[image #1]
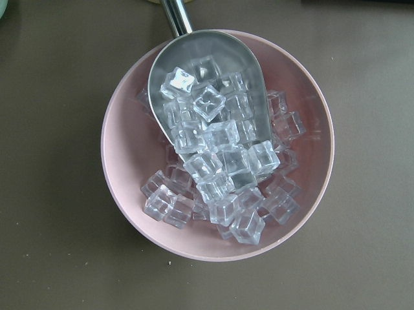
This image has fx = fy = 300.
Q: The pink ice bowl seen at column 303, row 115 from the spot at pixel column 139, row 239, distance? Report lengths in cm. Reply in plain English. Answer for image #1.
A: Roughly 22.8 centimetres.
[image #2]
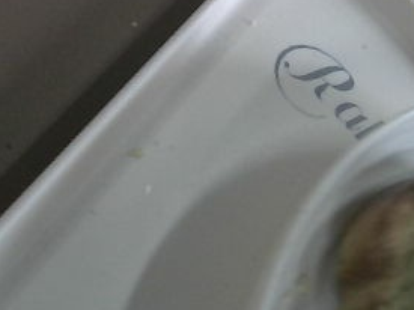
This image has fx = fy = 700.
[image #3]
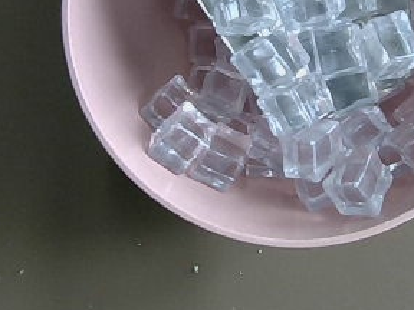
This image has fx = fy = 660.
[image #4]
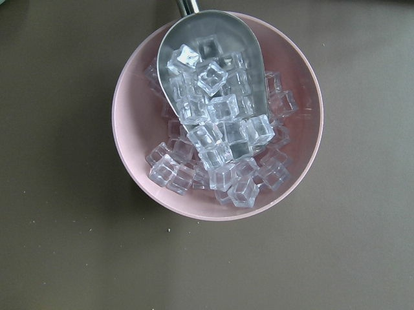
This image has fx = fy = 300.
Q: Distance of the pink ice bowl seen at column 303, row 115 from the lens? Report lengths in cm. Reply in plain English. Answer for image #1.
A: It's roughly 28.6 centimetres from the lens.
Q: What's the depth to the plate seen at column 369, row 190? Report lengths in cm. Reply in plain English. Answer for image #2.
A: Around 20.6 centimetres.
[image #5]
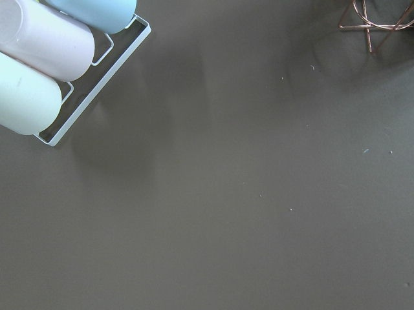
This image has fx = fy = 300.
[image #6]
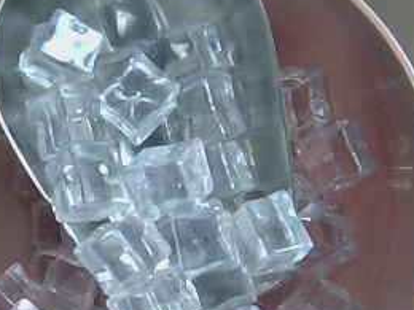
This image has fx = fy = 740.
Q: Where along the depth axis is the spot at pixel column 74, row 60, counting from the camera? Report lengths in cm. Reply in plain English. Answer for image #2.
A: Around 18.6 centimetres.
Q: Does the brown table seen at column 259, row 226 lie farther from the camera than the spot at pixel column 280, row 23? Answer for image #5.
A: no
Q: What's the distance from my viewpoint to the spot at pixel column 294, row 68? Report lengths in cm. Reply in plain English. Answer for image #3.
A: Maybe 28.5 centimetres.
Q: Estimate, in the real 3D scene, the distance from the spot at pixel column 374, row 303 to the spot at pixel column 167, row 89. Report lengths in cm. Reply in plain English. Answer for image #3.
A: Estimated: 16.7 centimetres.
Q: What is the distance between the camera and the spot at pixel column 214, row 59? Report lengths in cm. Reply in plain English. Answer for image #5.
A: Estimated at 43.9 centimetres.
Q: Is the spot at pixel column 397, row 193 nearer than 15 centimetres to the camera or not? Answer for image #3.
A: no
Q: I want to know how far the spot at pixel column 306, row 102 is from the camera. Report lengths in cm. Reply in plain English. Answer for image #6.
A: The spot at pixel column 306, row 102 sits about 30.9 centimetres away.
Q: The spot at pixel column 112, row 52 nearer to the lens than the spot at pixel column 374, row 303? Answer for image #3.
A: yes
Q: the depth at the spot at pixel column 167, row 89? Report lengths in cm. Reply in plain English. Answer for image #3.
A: I'd say 33.4 centimetres.
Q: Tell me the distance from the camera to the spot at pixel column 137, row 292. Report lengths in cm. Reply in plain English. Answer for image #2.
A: Estimated at 17.7 centimetres.
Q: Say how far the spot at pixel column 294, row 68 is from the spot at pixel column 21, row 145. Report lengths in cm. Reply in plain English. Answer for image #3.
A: I'd say 18.1 centimetres.
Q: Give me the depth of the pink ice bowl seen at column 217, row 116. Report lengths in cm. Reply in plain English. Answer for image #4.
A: Looks like 28.4 centimetres.
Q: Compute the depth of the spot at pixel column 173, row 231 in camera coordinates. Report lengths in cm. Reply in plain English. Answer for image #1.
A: That's 28.3 centimetres.
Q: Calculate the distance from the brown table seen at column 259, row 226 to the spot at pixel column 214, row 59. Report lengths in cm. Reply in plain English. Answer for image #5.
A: Roughly 24.4 centimetres.
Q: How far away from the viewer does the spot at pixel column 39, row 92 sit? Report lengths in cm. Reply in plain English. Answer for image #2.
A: About 17.8 centimetres from the camera.
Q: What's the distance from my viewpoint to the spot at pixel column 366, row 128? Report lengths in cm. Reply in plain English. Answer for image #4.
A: Its depth is about 37.3 centimetres.
